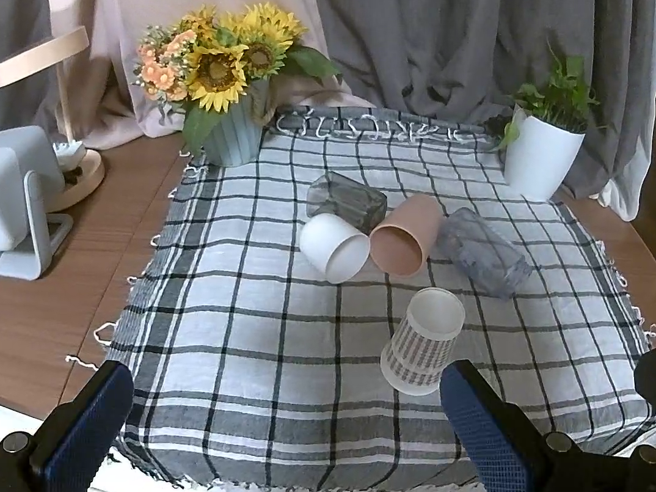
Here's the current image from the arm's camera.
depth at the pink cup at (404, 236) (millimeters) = 434
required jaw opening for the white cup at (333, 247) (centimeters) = 8.7
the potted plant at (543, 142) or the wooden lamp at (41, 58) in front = wooden lamp
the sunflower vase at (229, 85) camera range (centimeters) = 45.9
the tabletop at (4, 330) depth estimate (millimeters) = 394
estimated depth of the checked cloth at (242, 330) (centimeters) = 40.0
